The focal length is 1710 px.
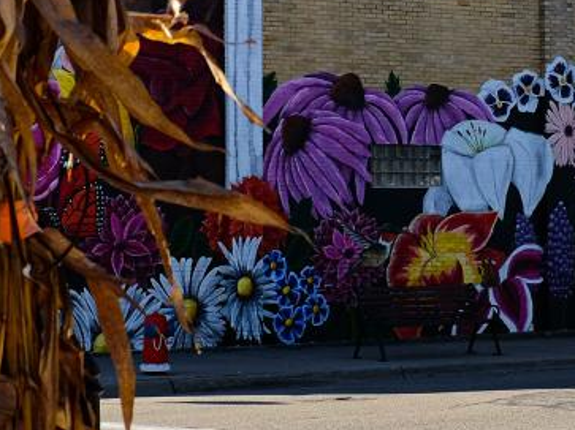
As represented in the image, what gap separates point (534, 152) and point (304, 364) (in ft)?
19.9

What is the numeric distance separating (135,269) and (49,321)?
18.0m

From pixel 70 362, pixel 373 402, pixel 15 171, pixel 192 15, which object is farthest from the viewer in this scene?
pixel 192 15

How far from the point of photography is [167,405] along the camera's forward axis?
53.9ft

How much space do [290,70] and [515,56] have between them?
3.65 metres

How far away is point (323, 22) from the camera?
75.0ft

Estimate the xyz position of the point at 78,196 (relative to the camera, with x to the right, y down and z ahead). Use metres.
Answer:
(-2.51, -0.23, 20.87)

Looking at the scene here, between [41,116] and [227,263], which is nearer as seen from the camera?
[41,116]

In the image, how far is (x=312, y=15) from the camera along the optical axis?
22778 mm

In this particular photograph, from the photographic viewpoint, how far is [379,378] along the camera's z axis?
18963 millimetres

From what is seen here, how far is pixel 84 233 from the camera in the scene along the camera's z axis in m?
21.3

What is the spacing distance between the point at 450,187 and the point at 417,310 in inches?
119

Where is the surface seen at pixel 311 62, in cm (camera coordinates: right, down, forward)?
(31, -204, 2273)

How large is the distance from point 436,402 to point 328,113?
7590mm

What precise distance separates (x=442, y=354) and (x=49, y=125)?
18.1 metres

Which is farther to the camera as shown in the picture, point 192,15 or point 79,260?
point 192,15

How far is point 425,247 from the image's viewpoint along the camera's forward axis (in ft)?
77.3

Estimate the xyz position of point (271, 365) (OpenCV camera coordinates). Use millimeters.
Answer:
(-176, 1729, 19739)

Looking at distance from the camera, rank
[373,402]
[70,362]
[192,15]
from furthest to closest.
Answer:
1. [192,15]
2. [373,402]
3. [70,362]

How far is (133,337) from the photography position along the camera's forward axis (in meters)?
21.8

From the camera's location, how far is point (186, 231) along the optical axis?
21.9 m

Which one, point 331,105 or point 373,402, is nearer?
point 373,402

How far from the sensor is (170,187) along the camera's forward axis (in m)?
3.31
